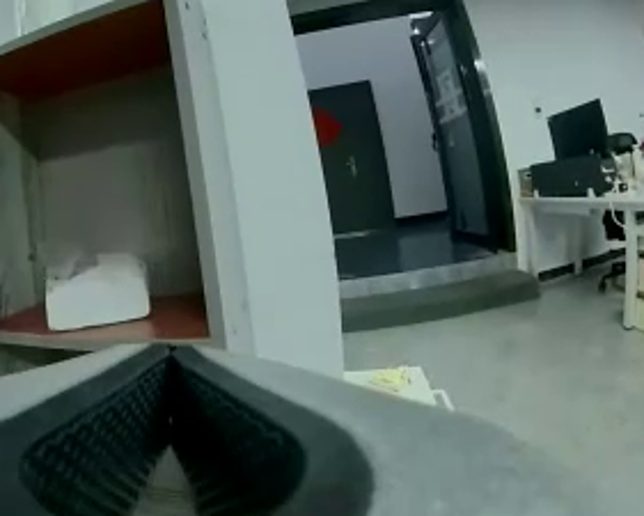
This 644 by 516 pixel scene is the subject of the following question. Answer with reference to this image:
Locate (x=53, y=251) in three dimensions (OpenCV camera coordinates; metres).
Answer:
(-0.319, 0.006, 0.340)

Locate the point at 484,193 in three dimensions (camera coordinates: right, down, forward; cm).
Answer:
(143.3, -49.9, 312.2)

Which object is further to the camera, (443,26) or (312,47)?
(312,47)

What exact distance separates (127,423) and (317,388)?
0.051 meters

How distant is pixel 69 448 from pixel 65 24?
30.2 cm

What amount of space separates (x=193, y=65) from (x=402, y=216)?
3846 mm

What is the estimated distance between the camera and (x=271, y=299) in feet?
1.209

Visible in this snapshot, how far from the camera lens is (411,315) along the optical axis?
9.176 feet

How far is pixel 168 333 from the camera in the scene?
0.251m

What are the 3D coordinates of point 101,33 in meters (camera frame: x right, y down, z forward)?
(-0.175, -0.190, 0.210)

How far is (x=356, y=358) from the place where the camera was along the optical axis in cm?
227.7

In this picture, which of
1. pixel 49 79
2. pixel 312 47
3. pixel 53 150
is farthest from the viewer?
pixel 312 47

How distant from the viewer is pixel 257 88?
1.089 feet

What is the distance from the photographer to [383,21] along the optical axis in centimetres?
345.9

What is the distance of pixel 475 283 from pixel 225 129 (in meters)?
3.045

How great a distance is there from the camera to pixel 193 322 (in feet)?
0.907

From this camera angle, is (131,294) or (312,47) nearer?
(131,294)

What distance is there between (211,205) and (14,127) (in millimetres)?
294

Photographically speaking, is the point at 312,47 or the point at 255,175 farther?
the point at 312,47

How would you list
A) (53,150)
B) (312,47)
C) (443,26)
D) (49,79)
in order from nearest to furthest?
(49,79) < (53,150) < (443,26) < (312,47)

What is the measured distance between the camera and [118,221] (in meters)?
0.342

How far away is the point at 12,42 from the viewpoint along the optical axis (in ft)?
0.585

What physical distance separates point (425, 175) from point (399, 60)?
49.85 inches
